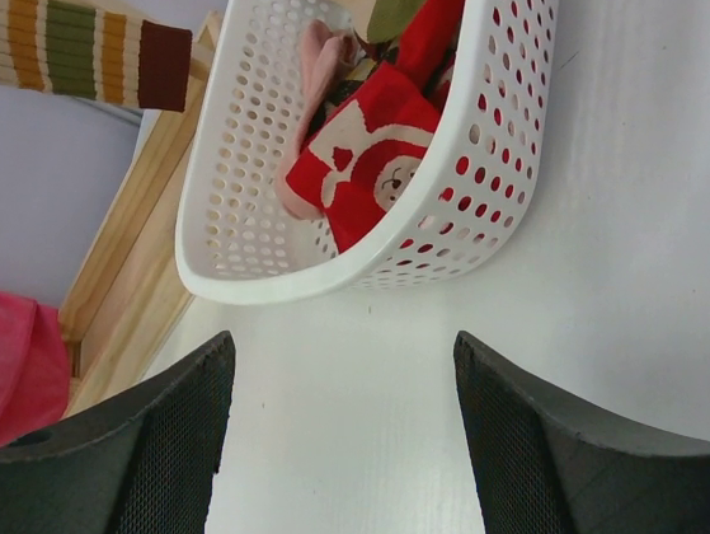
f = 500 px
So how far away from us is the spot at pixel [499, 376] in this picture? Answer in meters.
about 0.105 m

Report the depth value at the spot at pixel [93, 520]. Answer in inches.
about 2.6 in

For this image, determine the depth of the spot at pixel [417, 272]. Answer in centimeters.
about 21.9 cm

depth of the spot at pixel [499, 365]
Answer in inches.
about 4.5 in

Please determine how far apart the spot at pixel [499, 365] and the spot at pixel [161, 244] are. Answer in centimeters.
about 56.0 cm

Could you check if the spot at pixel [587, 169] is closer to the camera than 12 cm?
no

